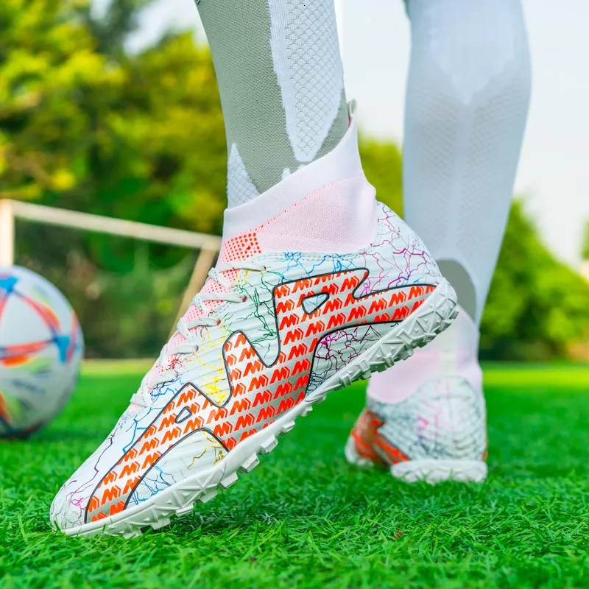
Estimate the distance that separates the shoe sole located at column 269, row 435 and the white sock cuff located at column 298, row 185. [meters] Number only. 0.151
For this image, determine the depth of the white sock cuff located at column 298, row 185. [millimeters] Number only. 671
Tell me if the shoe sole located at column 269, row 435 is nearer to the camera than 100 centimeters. yes
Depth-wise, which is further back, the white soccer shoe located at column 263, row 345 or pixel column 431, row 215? pixel column 431, row 215
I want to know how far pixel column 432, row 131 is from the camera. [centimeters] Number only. 84.7
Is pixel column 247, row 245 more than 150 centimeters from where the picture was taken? no
